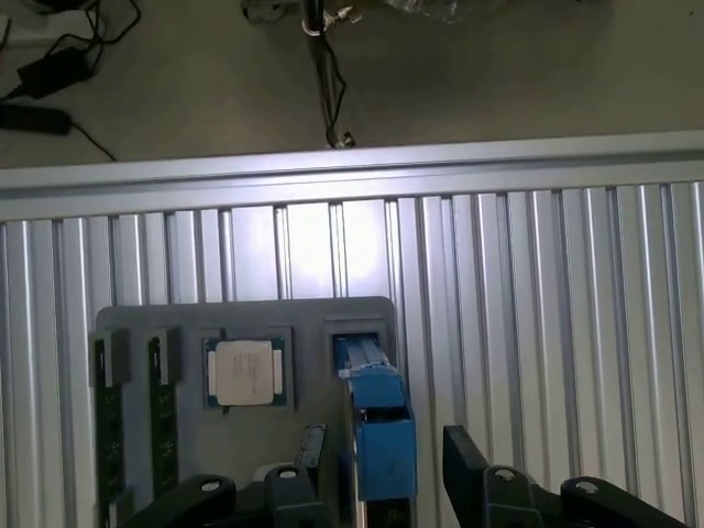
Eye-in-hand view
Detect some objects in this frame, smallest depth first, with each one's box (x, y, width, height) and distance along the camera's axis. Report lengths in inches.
- gray plastic tray: [97, 297, 299, 212], 11.6 in
- white power strip: [0, 10, 92, 36], 44.9 in
- black power adapter: [18, 47, 73, 52], 44.9 in
- black power adapter: [0, 103, 73, 32], 45.4 in

